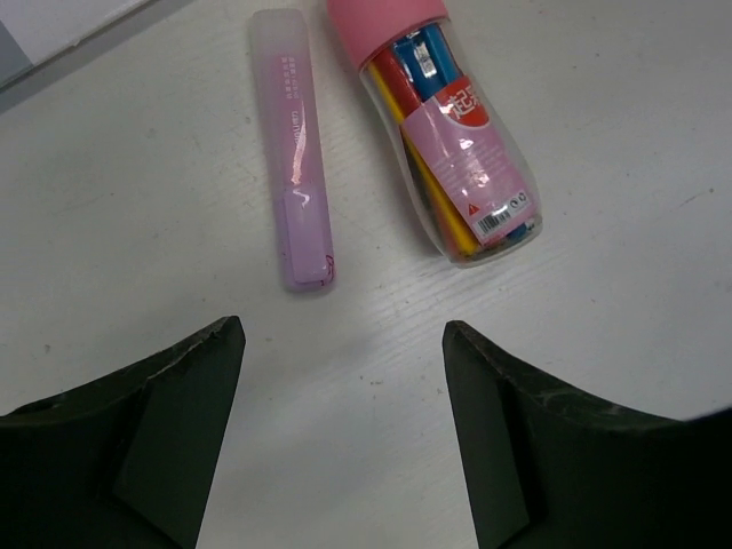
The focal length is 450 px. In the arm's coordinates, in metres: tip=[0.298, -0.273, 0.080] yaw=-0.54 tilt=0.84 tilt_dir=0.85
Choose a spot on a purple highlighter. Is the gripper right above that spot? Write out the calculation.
Purple highlighter: pixel (280, 52)
Going straight down, the gripper lands at: (320, 305)
Error right in the image: about -0.017 m
Error up in the image: about 0.110 m
Image right, in the arm's axes = (cos(yaw), sin(yaw)) = (cos(-0.54), sin(-0.54)) = (0.858, -0.514)
Image up, in the arm's axes = (-sin(yaw), cos(yaw)) = (0.514, 0.858)
Move = error right * image right + error up * image up = -0.017 * (0.858, -0.514) + 0.110 * (0.514, 0.858) = (0.042, 0.103) m
Target = tip + move = (0.298, -0.273) + (0.042, 0.103) = (0.340, -0.170) m
Distance to move = sqrt(0.042^2 + 0.103^2) = 0.111 m
Lined up (within 0.02 m)? 0.111 >= 0.02, so no
